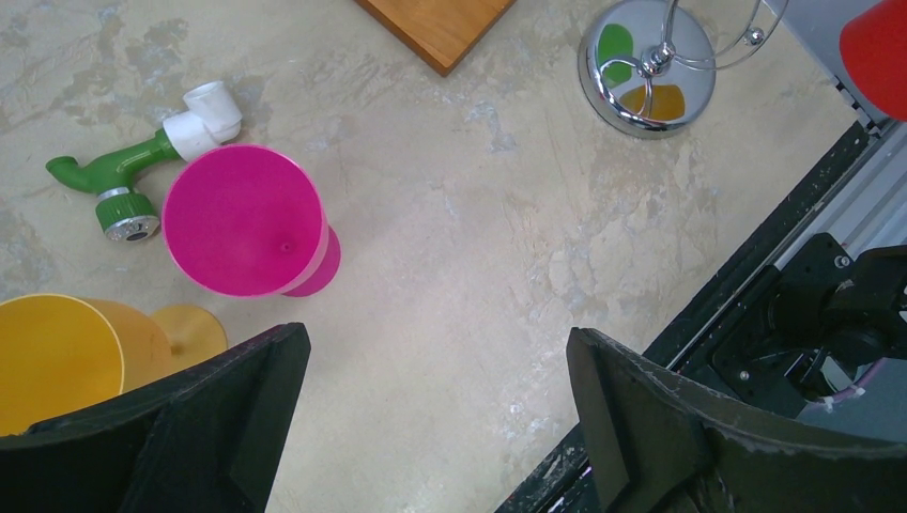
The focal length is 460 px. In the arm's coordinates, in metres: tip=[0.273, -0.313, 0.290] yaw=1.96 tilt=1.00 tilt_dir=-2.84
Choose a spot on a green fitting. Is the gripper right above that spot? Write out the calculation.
Green fitting: at (105, 179)
Going straight down, the gripper lands at: (406, 331)
Gap right in the picture ~ -0.242 m
Gap up in the picture ~ 0.116 m
Picture right, in the arm's axes = (cos(yaw), sin(yaw)) = (cos(1.96), sin(1.96)) = (-0.379, 0.925)
Picture up, in the arm's axes = (-sin(yaw), cos(yaw)) = (-0.925, -0.379)
Move = gap right * picture right + gap up * picture up = -0.242 * (-0.379, 0.925) + 0.116 * (-0.925, -0.379) = (-0.016, -0.268) m
Target = tip + move = (0.273, -0.313) + (-0.016, -0.268) = (0.257, -0.581) m
Length of the move = sqrt((-0.016)**2 + (-0.268)**2) = 0.268 m
Lined up (within 0.02 m)? 0.268 >= 0.02, so no
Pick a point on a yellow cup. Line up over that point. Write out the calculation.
Yellow cup: at (86, 350)
Going straight down, the gripper lands at: (406, 331)
Gap right in the picture ~ -0.208 m
Gap up in the picture ~ -0.014 m
Picture right, in the arm's axes = (cos(yaw), sin(yaw)) = (cos(1.96), sin(1.96)) = (-0.379, 0.925)
Picture up, in the arm's axes = (-sin(yaw), cos(yaw)) = (-0.925, -0.379)
Move = gap right * picture right + gap up * picture up = -0.208 * (-0.379, 0.925) + (-0.014) * (-0.925, -0.379) = (0.092, -0.187) m
Target = tip + move = (0.273, -0.313) + (0.092, -0.187) = (0.365, -0.500) m
Length of the move = sqrt(0.092**2 + (-0.187)**2) = 0.208 m
Lined up before the move (within 0.02 m)? 0.208 >= 0.02, so no
